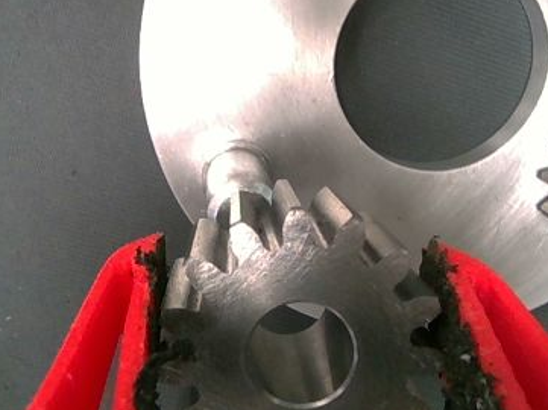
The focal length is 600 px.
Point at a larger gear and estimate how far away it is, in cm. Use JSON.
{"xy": [307, 346], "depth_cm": 9.0}
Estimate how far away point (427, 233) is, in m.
0.143
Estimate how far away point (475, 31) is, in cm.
14.1
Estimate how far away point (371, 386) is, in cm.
8.1
